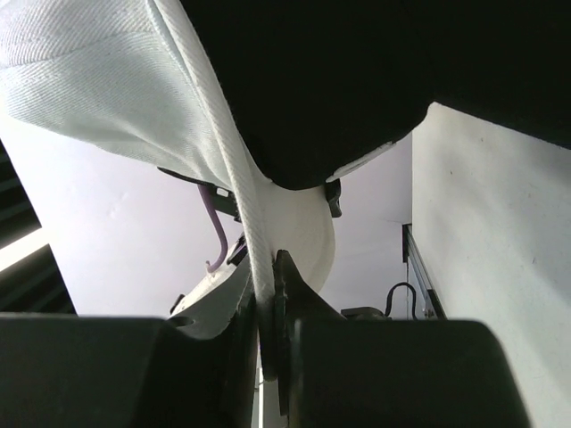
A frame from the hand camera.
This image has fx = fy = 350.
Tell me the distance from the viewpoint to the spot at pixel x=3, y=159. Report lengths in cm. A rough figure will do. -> Roughly 221 centimetres from the viewpoint.
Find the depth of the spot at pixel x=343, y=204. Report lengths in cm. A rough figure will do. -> Depth: 78 centimetres.
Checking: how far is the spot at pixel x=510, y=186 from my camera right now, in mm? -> Around 265 millimetres.
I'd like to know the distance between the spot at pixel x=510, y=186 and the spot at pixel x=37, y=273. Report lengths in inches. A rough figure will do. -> Roughly 111 inches in a straight line.
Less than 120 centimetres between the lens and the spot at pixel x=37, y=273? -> no
